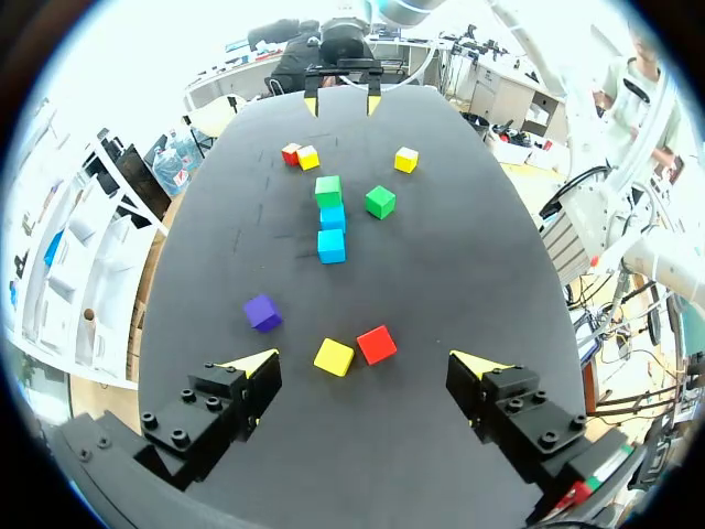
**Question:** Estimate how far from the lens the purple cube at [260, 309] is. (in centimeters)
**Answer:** about 23.6cm

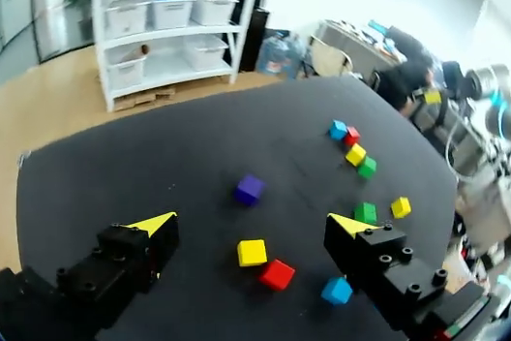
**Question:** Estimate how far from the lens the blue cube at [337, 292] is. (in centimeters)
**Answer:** about 19.6cm

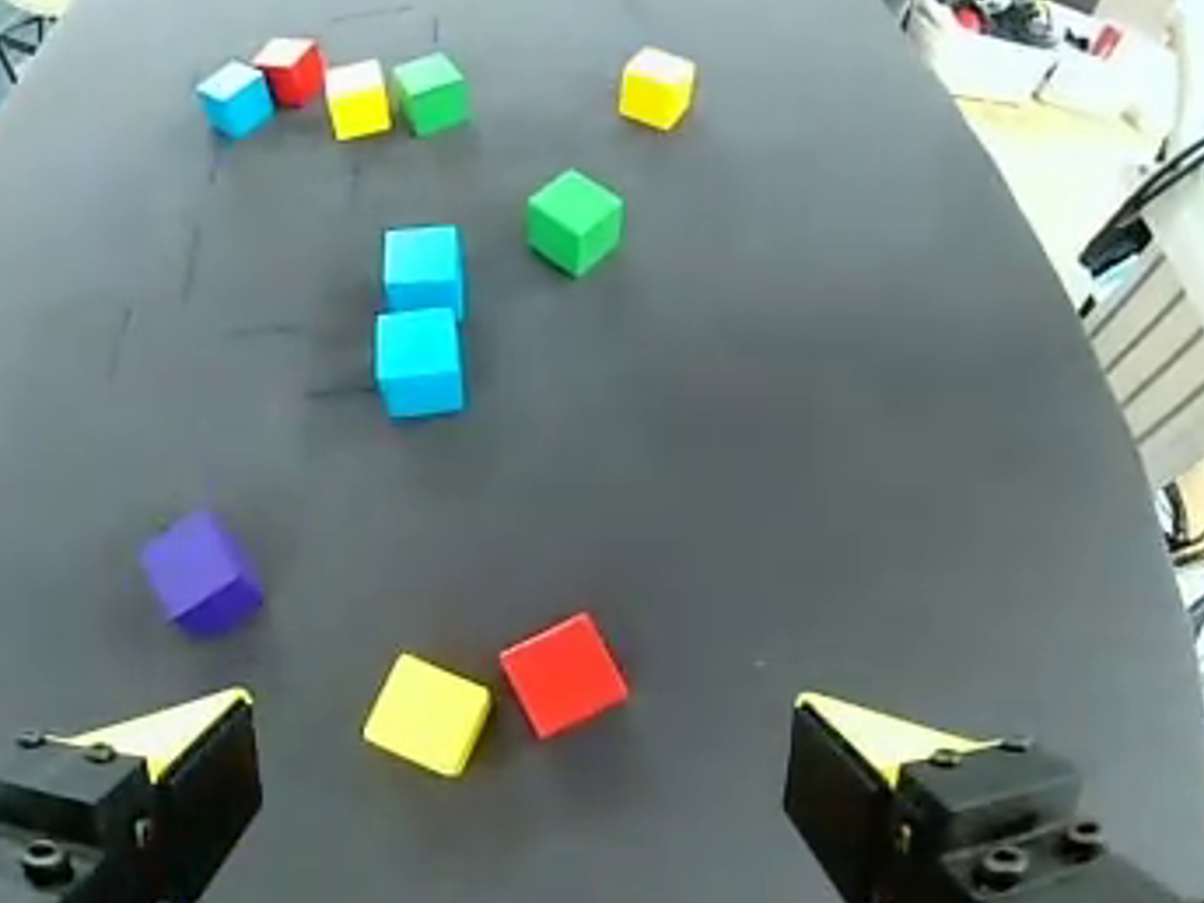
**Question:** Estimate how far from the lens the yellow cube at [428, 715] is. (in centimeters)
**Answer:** about 21.3cm

